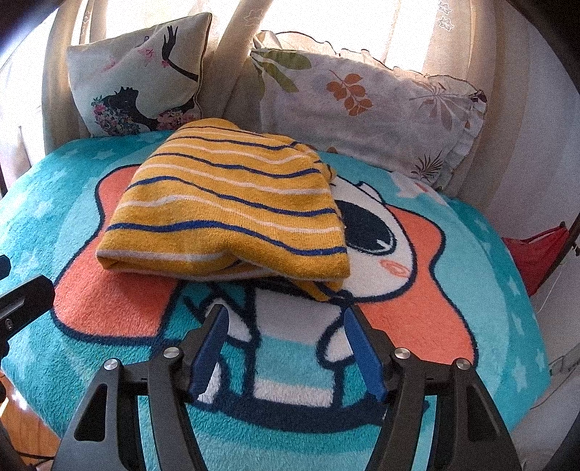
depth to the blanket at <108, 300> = 13.5 centimeters
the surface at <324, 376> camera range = 13.4 centimeters
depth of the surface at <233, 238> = 13.0 centimeters
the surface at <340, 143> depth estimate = 38.6 centimeters
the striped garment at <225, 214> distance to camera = 14.2 centimeters
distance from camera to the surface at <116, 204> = 21.3 centimeters
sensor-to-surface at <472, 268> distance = 24.4 centimeters
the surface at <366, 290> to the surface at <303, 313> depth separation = 2.6 centimeters
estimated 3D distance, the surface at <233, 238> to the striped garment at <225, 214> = 2.3 centimeters
